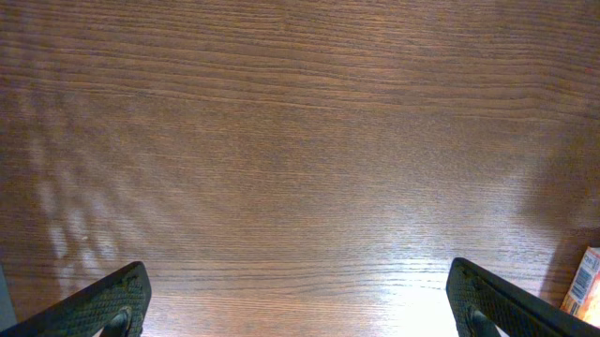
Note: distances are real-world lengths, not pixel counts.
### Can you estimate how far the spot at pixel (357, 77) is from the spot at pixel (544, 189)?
18.6 cm

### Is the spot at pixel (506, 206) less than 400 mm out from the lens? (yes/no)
Yes

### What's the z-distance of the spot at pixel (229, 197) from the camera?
25.2 cm

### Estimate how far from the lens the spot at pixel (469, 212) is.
25.8 cm

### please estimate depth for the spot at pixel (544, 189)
25.4 cm

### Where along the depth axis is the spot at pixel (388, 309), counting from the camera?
28.5 cm

